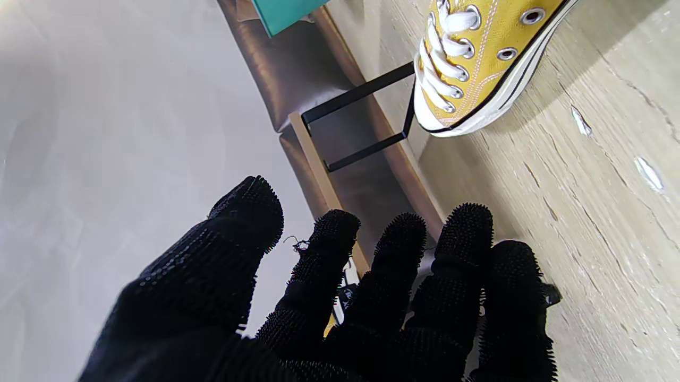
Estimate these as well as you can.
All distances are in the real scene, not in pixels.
(1) Q: distance between the spot at x=402, y=57 and the spot at x=51, y=199?
Solution: roughly 74.0 cm
(2) I wonder if the spot at x=415, y=161 is further away from the camera than the spot at x=272, y=111.
Solution: Nope
(3) For my depth test, please say which of the spot at x=216, y=166 and the spot at x=507, y=264 is the farther object.
Solution: the spot at x=216, y=166
